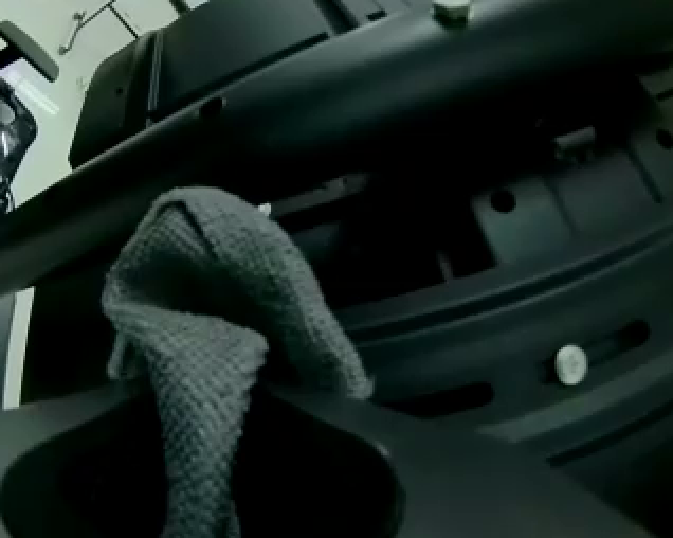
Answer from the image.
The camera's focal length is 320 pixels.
- grey cloth (x, y): x=219, y=303
- range to point x=447, y=363 (mm): 111
